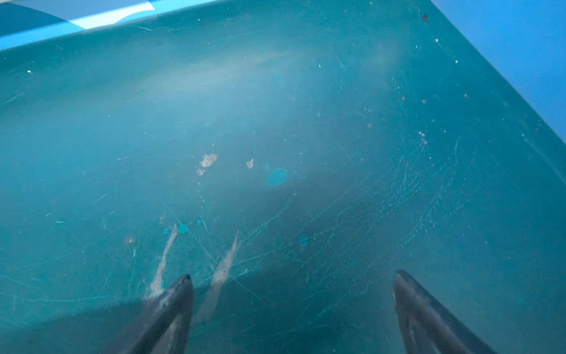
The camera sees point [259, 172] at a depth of 7.6 in.
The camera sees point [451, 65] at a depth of 8.7 in.
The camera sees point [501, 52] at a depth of 8.2 in.
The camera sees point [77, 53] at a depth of 12.0 in.
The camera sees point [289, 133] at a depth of 8.2 in.
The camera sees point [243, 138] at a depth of 8.3 in.
